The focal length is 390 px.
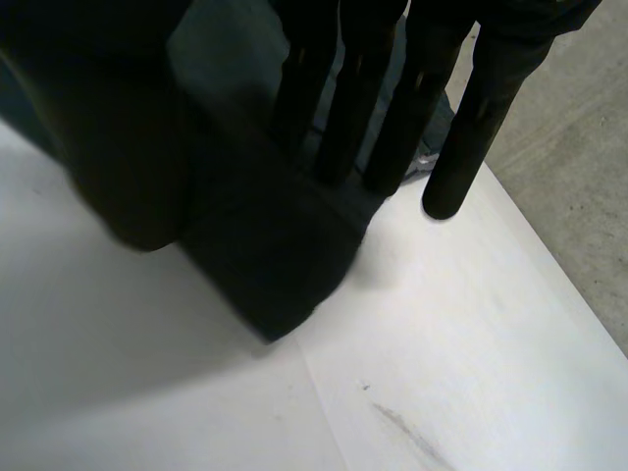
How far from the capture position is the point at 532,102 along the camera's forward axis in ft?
1.88

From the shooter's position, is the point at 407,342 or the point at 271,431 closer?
the point at 271,431

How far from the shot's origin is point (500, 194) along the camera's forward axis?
0.54 m

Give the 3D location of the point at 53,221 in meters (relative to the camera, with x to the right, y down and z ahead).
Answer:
(-0.065, -0.003, 0.097)

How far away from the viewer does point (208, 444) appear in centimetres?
9.0

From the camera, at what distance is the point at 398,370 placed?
0.15 metres

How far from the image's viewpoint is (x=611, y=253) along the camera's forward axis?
50.1cm

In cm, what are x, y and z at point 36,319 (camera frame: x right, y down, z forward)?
(-6.1, 1.9, 8.6)

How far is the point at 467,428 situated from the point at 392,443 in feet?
0.17

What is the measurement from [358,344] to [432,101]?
0.09 metres

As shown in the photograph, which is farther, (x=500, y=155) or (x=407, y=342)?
(x=500, y=155)

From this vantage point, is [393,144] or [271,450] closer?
[271,450]

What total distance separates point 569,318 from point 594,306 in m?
0.17

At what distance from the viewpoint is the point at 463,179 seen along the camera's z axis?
0.12 m

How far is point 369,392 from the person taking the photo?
0.13m

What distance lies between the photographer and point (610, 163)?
0.51 m

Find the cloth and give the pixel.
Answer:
(266, 255)

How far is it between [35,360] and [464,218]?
0.32 meters
